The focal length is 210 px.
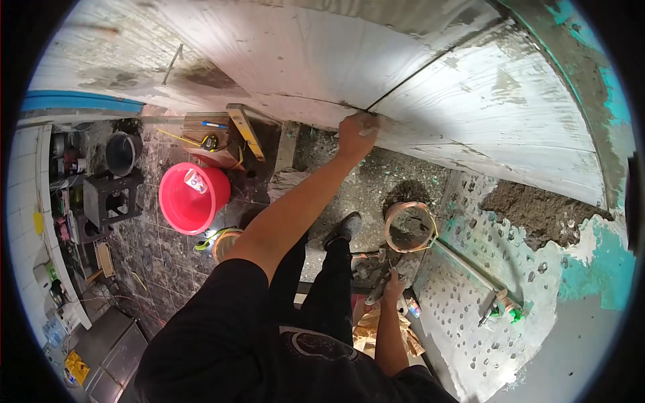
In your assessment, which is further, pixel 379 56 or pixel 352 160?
pixel 352 160

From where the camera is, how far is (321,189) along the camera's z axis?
0.339 m

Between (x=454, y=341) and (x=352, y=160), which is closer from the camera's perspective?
(x=352, y=160)

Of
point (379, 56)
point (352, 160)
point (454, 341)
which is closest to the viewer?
point (379, 56)

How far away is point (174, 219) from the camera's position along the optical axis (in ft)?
2.832

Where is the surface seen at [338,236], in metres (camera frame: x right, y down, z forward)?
(0.076, 0.171, 1.086)

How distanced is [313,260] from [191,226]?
730 millimetres

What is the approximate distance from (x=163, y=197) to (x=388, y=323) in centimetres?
111.9

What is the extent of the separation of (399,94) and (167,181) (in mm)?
1105

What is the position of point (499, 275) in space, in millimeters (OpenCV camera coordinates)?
(751, 306, 606)

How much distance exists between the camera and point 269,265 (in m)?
0.284

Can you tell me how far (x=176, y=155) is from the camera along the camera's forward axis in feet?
3.546

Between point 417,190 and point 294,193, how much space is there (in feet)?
3.452

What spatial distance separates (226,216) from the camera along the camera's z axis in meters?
1.189

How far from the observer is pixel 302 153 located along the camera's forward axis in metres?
1.066

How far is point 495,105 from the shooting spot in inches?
6.33

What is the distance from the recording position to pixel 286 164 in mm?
939

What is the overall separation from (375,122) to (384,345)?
0.531 metres

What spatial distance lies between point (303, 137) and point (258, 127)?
268 mm

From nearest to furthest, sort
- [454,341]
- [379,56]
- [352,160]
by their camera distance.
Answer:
[379,56], [352,160], [454,341]

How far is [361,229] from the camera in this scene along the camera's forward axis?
1177 millimetres

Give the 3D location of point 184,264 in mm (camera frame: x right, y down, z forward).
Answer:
(-1051, 455, 1251)
